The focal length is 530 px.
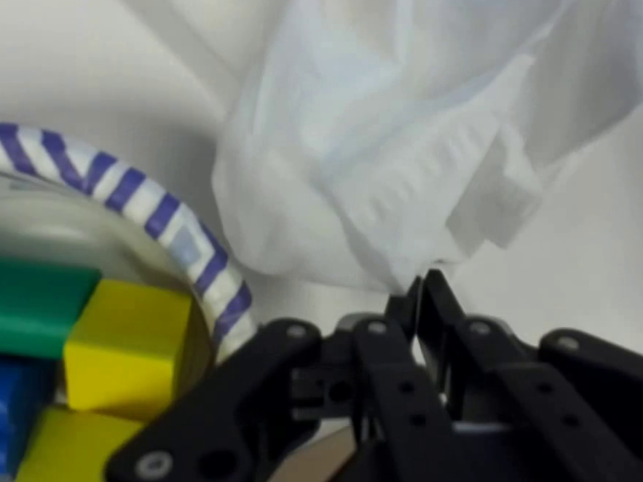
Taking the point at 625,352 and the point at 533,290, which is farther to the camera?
the point at 533,290

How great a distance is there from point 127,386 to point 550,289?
0.14 m

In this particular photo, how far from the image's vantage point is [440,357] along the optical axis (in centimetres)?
13.3

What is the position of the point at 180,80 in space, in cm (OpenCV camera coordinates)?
(-4.1, -4.7, 15.6)

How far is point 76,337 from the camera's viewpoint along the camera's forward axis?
14.5 centimetres

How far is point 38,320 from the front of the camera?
14.7 centimetres

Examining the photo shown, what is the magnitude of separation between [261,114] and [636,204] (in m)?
0.13

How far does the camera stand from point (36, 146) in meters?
0.13

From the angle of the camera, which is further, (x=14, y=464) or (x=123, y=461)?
(x=14, y=464)

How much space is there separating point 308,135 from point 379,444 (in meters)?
0.08

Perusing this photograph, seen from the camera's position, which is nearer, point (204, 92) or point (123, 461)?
point (123, 461)

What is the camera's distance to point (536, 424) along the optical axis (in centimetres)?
8.5

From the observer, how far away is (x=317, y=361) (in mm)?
123

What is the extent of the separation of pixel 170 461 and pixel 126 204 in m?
0.07

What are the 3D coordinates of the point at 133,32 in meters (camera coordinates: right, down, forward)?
(-0.053, -0.059, 0.151)

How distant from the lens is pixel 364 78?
13.8 cm

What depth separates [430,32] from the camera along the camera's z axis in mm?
141

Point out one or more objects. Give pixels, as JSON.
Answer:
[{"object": "crumpled white paper towel", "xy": [382, 143]}]
